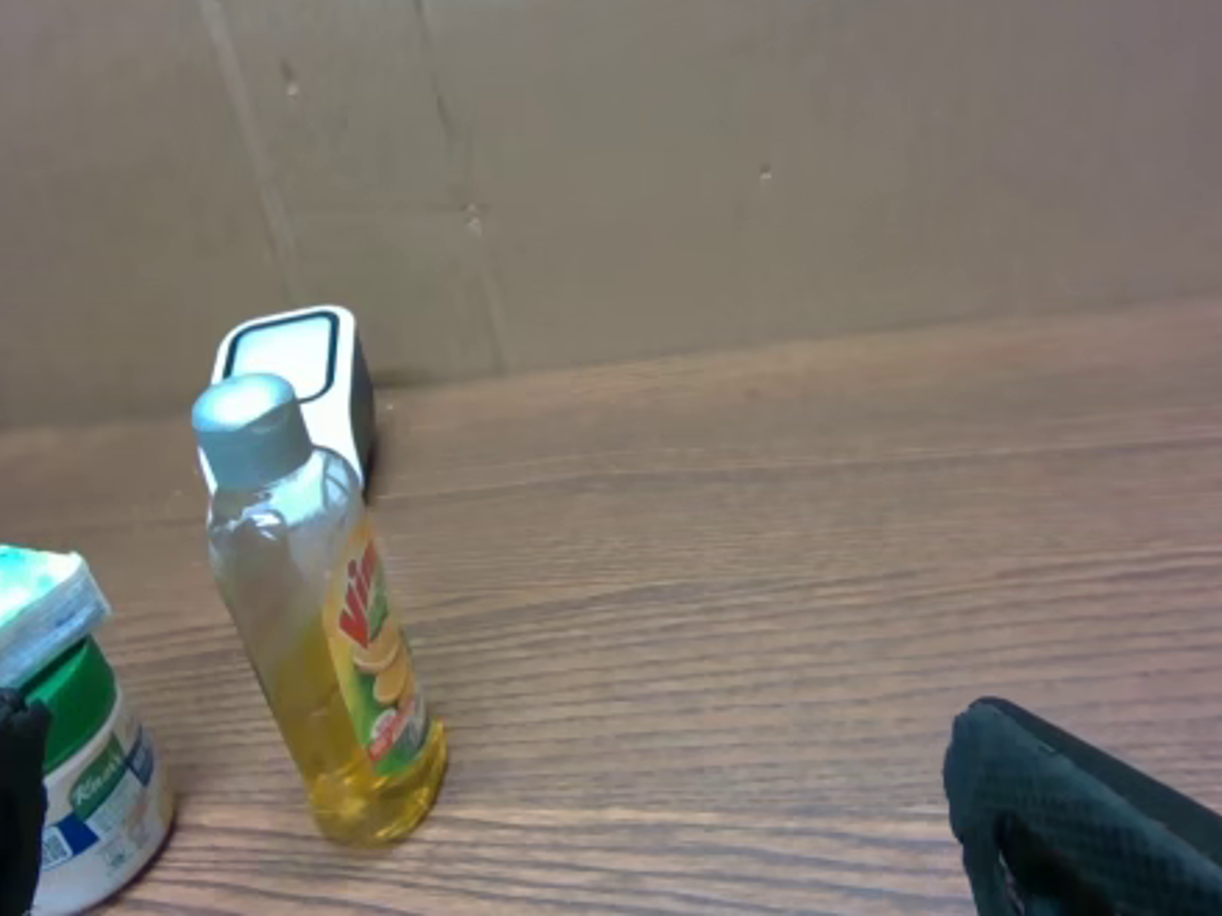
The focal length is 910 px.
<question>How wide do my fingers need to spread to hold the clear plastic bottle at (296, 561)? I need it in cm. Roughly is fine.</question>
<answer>5 cm</answer>
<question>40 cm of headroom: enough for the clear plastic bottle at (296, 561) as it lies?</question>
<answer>Yes</answer>
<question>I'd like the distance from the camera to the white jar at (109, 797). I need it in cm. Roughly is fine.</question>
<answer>30 cm</answer>
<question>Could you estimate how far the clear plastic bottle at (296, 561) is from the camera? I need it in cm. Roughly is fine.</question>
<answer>26 cm</answer>
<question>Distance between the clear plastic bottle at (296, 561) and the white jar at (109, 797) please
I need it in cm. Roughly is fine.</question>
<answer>12 cm</answer>
